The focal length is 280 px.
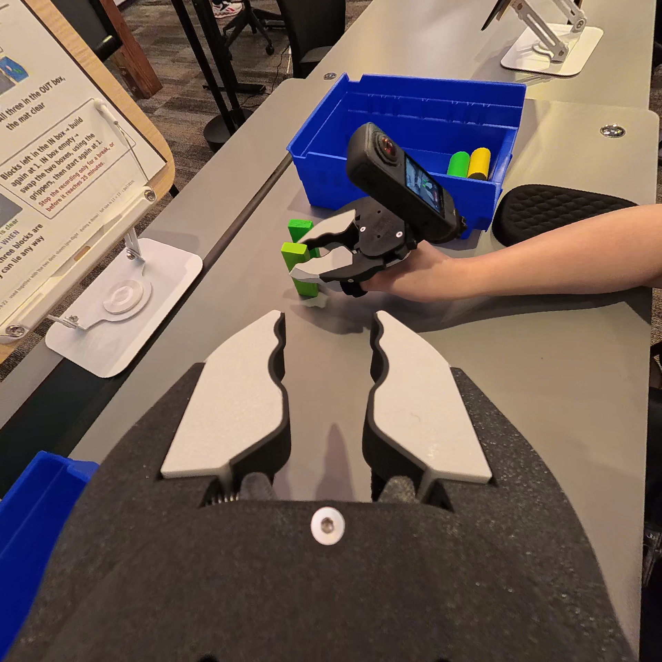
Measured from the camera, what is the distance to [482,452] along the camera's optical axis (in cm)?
6.7

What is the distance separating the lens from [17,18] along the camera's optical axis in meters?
0.24

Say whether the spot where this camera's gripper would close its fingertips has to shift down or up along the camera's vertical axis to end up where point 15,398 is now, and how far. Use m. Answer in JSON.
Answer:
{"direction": "down", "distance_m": 0.102}

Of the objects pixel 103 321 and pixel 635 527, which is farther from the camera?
pixel 103 321

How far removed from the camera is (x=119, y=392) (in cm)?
37.1

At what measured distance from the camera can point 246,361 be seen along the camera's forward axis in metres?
0.09

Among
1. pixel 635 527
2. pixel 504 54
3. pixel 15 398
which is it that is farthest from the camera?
pixel 504 54

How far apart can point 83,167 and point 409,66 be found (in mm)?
789

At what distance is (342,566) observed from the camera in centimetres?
4.5

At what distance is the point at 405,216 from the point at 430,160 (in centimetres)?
35.4

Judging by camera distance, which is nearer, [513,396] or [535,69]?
[513,396]

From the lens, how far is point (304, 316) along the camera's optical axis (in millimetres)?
390

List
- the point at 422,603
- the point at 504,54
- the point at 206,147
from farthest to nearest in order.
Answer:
the point at 206,147 → the point at 504,54 → the point at 422,603

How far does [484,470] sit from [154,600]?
2.55 inches

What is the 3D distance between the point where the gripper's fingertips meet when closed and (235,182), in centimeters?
51.9

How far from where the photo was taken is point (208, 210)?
51.2 cm

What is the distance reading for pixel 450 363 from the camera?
1.104 ft

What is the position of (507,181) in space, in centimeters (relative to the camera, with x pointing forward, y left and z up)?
(45.4, -28.9, 24.4)

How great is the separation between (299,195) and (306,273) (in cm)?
26.2

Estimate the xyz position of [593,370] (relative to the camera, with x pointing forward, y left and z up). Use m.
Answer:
(0.313, -0.295, -0.044)

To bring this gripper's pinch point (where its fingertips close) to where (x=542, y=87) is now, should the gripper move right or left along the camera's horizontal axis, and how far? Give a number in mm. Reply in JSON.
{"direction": "right", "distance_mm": 456}

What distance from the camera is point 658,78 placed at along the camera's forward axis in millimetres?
1555

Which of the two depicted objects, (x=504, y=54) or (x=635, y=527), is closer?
(x=635, y=527)

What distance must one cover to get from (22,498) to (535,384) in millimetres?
507

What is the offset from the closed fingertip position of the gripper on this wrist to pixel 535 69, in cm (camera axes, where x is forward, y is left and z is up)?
(47.6, -45.7, 57.5)

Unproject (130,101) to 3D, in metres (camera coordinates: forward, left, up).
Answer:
(0.311, 0.225, 0.257)

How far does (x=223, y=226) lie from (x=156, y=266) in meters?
0.13
